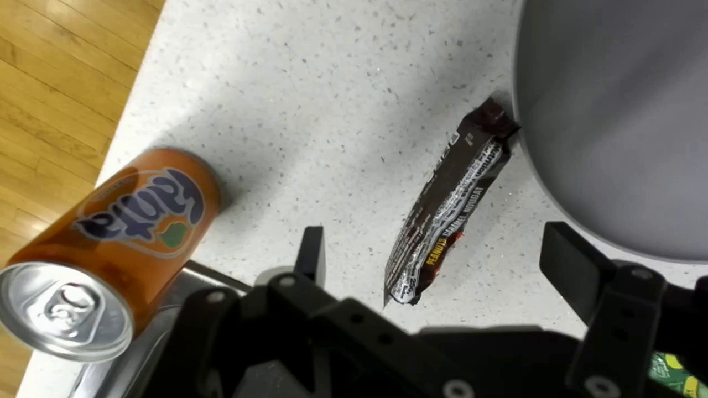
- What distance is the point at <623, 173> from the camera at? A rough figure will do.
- about 23 centimetres
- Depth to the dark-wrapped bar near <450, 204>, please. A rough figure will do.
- about 21 centimetres
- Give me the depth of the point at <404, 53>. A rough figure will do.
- about 20 centimetres
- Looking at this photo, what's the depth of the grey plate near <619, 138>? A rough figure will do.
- about 22 centimetres
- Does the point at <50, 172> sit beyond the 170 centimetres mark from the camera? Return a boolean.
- false
